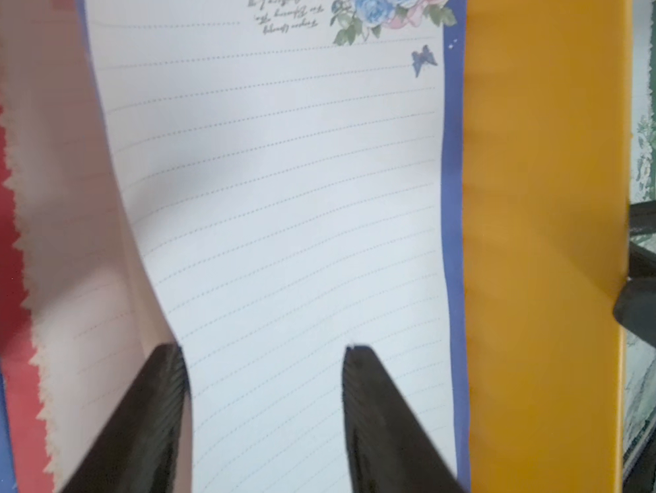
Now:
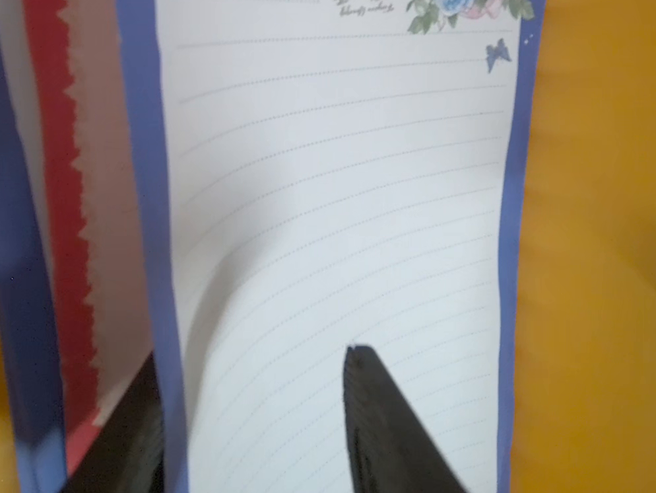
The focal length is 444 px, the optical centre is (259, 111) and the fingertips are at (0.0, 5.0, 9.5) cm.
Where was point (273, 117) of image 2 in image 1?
[204, 126]
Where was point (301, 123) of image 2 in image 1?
[233, 132]
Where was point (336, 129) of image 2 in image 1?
[262, 139]
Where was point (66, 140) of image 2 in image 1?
out of view
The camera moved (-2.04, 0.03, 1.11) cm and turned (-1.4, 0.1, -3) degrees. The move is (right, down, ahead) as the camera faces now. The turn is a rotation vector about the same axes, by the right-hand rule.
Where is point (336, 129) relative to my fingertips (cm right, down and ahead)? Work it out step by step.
In image 1: (262, 139)
Lens distortion: small
Corrected for the turn = (262, 139) rotated by (1.4, -0.1, 3) degrees = (260, 128)
Parallax in x = 260 - 336 = -76 px
Pixels from centre = 260 - 259 = 1 px
Depth = (focal length * move right - pixels from centre * move ahead) / parallax = (444 * (-2.04) - 1 * 1.11) / (-76) = (-905.76 - 1.11) / (-76) = -906.87 / (-76) = 11.9 cm
Right of the camera = (x - centre x) * depth / focal length = (336 - 259) * 11.9 / 444 = 2.1 cm
Down from the camera = (y - centre y) * depth / focal length = (129 - 111) * 11.9 / 444 = 0.5 cm
From the fingertips = (right, down, depth) - fingertips = (2.1, 0.5, 11.9) - (0.0, 5.0, 9.5) = (2.1, -4.5, 2.4) cm
Would the fingertips close on that exact spot? no
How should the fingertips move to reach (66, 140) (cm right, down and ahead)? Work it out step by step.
In image 1: out of view, so can't triangulate
Depth by eye: about 8.9 cm
Right of the camera = (x - centre x) * depth / focal length = (66 - 259) * 8.9 / 444 = -3.9 cm
Down from the camera = (y - centre y) * depth / focal length = (140 - 111) * 8.9 / 444 = 0.6 cm
From the fingertips = (right, down, depth) - fingertips = (-3.9, 0.6, 8.9) - (0.0, 5.0, 9.5) = (-3.9, -4.4, -0.6) cm
Would the fingertips close on that exact spot? no
